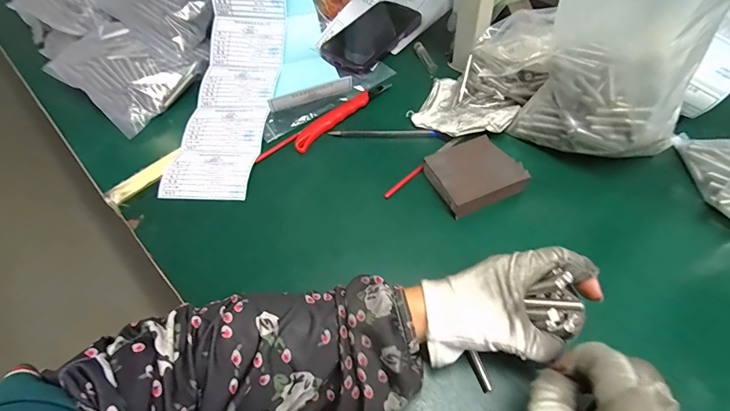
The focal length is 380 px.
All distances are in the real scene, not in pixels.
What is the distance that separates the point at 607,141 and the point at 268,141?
362 millimetres

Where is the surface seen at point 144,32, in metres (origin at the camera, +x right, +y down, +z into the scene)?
(-0.313, -0.246, 0.540)

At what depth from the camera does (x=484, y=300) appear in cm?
26.2

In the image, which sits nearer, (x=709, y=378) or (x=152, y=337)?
(x=152, y=337)

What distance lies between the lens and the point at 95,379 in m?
0.208

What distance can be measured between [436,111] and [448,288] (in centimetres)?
26.4

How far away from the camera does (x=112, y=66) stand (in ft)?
1.683

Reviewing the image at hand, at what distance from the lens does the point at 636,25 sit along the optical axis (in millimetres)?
282

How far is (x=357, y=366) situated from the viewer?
25.2 centimetres

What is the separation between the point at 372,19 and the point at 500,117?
45.6cm

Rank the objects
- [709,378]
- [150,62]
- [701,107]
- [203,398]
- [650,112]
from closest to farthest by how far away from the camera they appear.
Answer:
[203,398] → [709,378] → [650,112] → [701,107] → [150,62]

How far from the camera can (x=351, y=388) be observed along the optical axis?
0.841 ft

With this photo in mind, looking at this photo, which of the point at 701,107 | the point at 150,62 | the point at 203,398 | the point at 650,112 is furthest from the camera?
the point at 150,62

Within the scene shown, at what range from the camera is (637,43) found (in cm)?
29.2

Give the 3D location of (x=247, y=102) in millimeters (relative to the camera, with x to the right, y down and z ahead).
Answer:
(-152, -134, 493)

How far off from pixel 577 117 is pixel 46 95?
27.15 inches

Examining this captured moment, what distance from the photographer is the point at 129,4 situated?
552mm

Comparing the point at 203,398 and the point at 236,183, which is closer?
the point at 203,398

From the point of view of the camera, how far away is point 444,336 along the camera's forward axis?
0.862ft

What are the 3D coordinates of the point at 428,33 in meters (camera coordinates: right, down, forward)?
(0.095, -0.255, 0.565)

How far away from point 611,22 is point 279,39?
404mm

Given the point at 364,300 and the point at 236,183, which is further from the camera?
the point at 236,183

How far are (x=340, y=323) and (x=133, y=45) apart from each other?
1.662 feet
